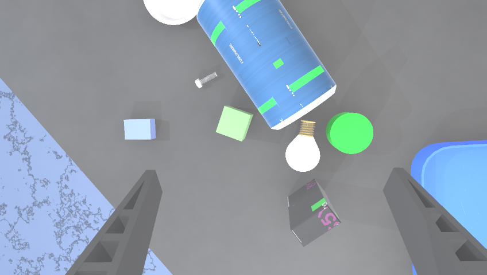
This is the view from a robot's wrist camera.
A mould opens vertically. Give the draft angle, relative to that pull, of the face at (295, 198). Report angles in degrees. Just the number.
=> 0
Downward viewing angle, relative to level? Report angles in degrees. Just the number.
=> 81
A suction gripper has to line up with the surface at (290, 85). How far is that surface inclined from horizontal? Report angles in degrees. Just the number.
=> 0
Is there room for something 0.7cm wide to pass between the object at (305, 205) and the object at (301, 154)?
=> yes
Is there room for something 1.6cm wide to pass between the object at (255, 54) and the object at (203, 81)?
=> yes
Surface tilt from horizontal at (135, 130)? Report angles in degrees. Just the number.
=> 0
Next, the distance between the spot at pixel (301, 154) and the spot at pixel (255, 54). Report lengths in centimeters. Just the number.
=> 9.7
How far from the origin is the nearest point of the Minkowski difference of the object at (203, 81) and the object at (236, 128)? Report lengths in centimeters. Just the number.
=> 3.1
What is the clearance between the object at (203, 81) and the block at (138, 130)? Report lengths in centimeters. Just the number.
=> 5.9
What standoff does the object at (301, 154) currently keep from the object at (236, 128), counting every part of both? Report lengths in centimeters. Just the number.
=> 4.2
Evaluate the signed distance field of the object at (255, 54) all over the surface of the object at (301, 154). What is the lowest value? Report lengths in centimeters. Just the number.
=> 0.6
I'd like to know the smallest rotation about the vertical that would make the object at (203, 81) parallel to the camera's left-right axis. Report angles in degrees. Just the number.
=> 27
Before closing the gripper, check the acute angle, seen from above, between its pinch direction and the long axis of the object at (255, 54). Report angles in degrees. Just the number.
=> 56
